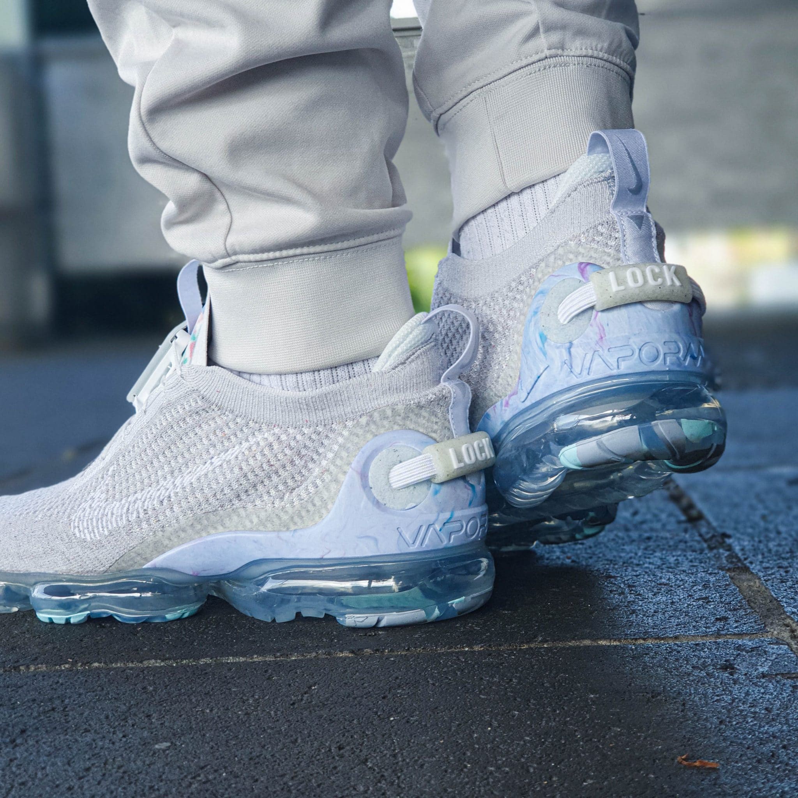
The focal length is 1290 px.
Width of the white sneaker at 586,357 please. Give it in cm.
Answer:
approximately 11.8 cm
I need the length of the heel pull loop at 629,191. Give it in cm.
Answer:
approximately 5.9 cm
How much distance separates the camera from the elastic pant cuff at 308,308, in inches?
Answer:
approximately 22.7 in
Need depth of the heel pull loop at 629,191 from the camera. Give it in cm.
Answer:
approximately 57.3 cm
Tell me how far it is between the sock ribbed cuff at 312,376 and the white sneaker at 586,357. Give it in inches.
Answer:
approximately 4.8 in
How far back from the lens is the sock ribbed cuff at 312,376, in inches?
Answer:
approximately 23.0 in
